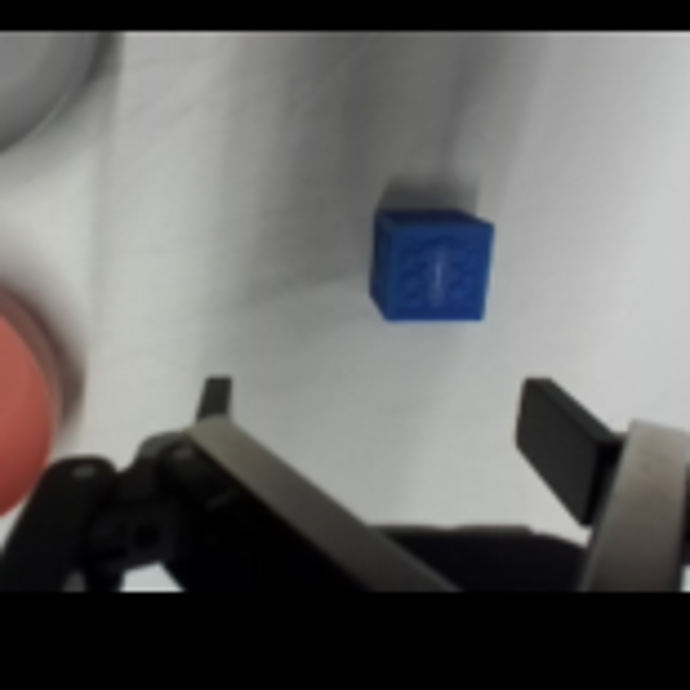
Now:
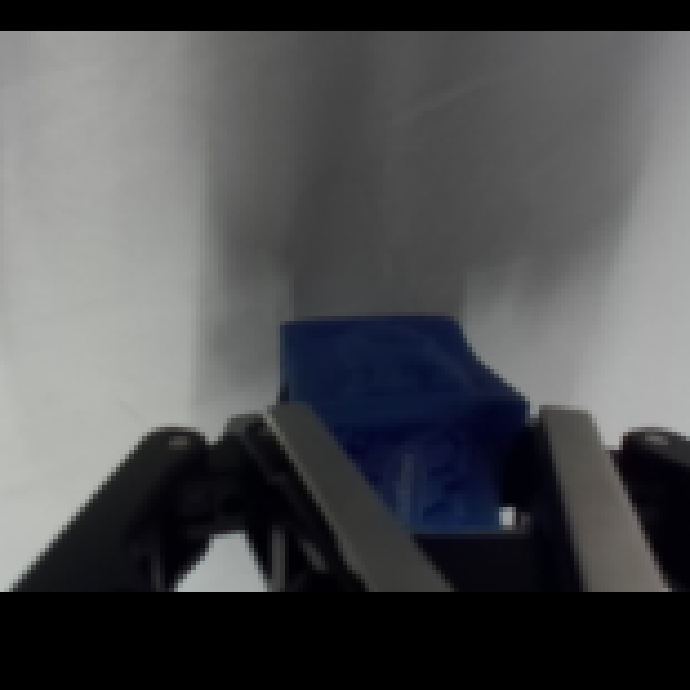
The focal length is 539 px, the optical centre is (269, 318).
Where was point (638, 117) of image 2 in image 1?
[594, 120]
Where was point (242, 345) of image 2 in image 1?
[360, 240]
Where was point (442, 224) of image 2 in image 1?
[484, 174]
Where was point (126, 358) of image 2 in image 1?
[290, 245]
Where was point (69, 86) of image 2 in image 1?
[283, 81]
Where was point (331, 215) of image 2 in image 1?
[421, 164]
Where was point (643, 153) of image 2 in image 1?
[596, 140]
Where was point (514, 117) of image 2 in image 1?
[527, 115]
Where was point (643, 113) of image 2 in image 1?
[597, 117]
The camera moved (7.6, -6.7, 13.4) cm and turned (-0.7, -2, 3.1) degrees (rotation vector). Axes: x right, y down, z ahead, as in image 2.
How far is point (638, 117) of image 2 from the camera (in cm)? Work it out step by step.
Same point in image 1: (594, 120)
Lens distortion: small
Corrected for the turn = (594, 120) rotated by (0.7, 2, -3.1) degrees = (610, 90)
Shift in x = 610 - 638 = -28 px
Pixels from centre = 610 - 269 = 341 px
Depth = (focal length * move right - pixels from centre * move ahead) / shift = (539 * 7.6 - 341 * 13.4) / (-28) = (4096.4 - 4569.4) / (-28) = -473 / (-28) = 16.9 cm
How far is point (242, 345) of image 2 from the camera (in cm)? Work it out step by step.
Same point in image 1: (360, 240)
Lens distortion: small
Corrected for the turn = (360, 240) rotated by (0.7, 2, -3.1) degrees = (375, 227)
Shift in x = 375 - 242 = 133 px
Pixels from centre = 375 - 269 = 106 px
Depth = (focal length * move right - pixels from centre * move ahead) / shift = (539 * 7.6 - 106 * 13.4) / 133 = (4096.4 - 1420.4) / 133 = 2676 / 133 = 20.1 cm
